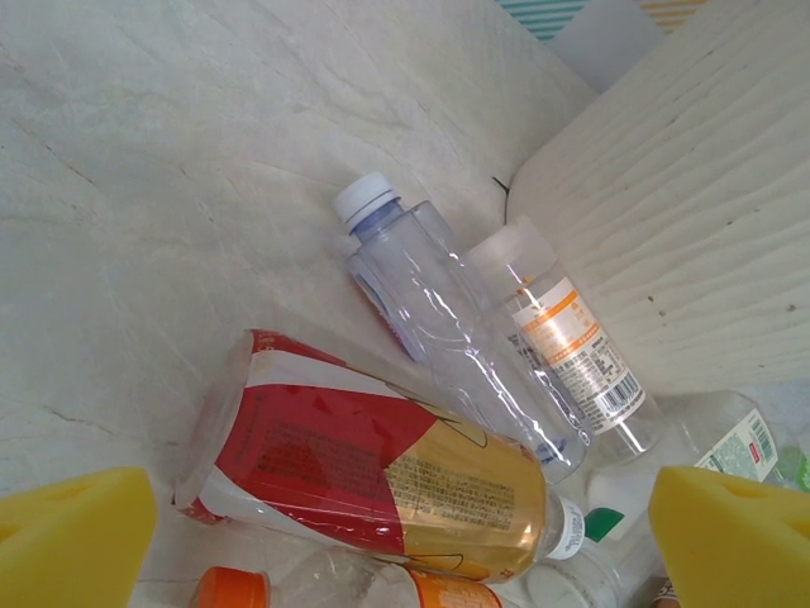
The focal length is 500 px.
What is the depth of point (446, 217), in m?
0.34
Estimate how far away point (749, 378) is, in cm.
29.3
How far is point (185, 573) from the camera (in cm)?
18.6
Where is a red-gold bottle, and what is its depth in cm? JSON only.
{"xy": [380, 462], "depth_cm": 17.3}
